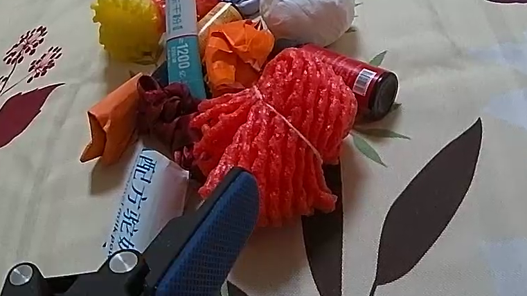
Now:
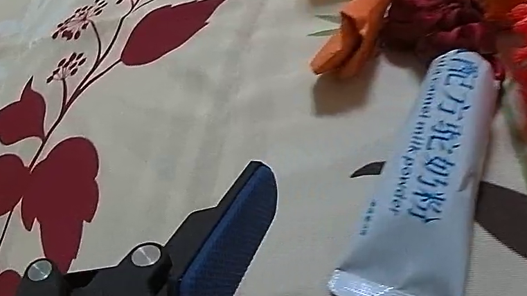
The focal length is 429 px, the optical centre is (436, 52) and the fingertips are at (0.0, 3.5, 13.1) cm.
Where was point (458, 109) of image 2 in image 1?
[138, 200]
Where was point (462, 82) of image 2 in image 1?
[143, 177]
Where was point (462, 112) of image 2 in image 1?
[141, 202]
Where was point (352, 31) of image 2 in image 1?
[98, 127]
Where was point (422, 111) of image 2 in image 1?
[122, 199]
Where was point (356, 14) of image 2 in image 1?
[99, 113]
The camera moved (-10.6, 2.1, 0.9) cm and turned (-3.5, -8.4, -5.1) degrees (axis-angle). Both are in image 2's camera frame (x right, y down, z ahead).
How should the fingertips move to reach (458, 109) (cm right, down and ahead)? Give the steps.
In image 1: (138, 200)
Lens distortion: too large to triangulate
Estimated depth ~ 13.8 cm
Right of the camera = (x - centre x) * depth / focal length = (458 - 436) * 13.8 / 429 = 0.7 cm
Down from the camera = (y - centre y) * depth / focal length = (109 - 52) * 13.8 / 429 = 1.8 cm
Offset = (right, down, depth) - fingertips = (0.7, 1.8, 13.8) - (0.0, 3.5, 13.1) = (0.7, -1.7, 0.7) cm
Would the fingertips close on that exact spot? maybe
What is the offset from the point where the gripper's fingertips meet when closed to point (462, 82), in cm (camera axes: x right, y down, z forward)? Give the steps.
In image 1: (143, 177)
Lens distortion: too large to triangulate
Estimated depth ~ 14.3 cm
Right of the camera = (x - centre x) * depth / focal length = (462 - 436) * 14.3 / 429 = 0.9 cm
Down from the camera = (y - centre y) * depth / focal length = (82 - 52) * 14.3 / 429 = 1.0 cm
Offset = (right, down, depth) - fingertips = (0.9, 1.0, 14.3) - (0.0, 3.5, 13.1) = (0.9, -2.5, 1.2) cm
Would the fingertips close on that exact spot? no
